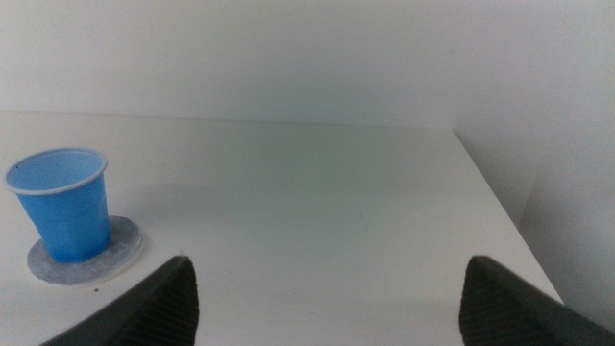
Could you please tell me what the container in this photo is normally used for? Holding drinks.
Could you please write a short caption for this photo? A blue cup rests on a round grey disc at the left of a nearly empty pale surface.
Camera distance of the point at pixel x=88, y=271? 34.9 centimetres
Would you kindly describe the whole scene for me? A pale, mostly bare surface stretches out in front of plain grey-white walls. On the left, a blue cup sits on a flat, round grey disc. Two dark, blurry gripper fingers reach in from the bottom left and bottom right corners.
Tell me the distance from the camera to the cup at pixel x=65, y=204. 32.6 centimetres
